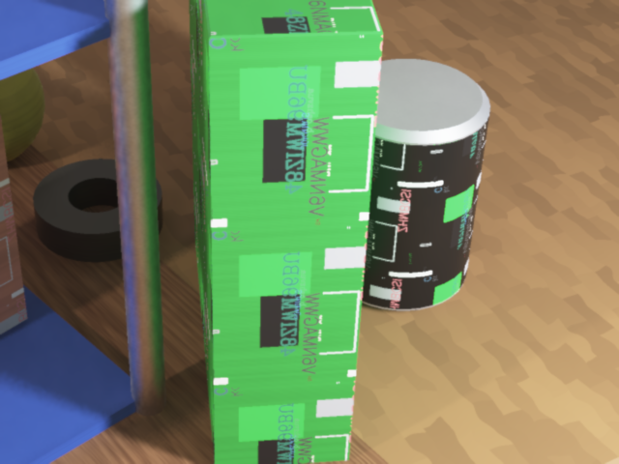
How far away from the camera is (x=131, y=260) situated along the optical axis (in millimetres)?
535

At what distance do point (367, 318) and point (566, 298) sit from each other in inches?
4.20

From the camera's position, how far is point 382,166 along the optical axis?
1.964 feet

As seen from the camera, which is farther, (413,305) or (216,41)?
(413,305)

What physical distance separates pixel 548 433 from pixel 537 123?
26.7cm

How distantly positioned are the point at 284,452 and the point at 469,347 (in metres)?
0.122

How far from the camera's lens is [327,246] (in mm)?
495

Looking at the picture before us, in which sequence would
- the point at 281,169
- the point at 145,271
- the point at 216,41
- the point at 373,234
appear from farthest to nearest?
the point at 373,234 → the point at 145,271 → the point at 281,169 → the point at 216,41

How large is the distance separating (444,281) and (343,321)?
138 mm

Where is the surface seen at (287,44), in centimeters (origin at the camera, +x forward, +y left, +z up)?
(43.8, 0.7, 6.4)

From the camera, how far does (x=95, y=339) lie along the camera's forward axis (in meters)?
0.630

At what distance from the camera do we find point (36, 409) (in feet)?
1.908

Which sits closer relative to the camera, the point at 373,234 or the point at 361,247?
the point at 361,247

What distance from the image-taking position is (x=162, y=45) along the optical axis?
0.861m

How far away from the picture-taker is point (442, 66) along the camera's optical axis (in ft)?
2.084

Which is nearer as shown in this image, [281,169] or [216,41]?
[216,41]

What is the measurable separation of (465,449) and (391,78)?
0.594 feet

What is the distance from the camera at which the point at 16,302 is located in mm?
618

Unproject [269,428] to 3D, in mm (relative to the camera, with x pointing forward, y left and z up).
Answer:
(553, 17, -85)

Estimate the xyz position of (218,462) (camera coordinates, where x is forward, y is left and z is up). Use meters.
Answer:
(0.563, 0.040, -0.101)

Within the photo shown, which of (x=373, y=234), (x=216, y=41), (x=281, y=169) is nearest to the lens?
(x=216, y=41)

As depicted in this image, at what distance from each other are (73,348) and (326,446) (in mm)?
136

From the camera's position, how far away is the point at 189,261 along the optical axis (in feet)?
2.234
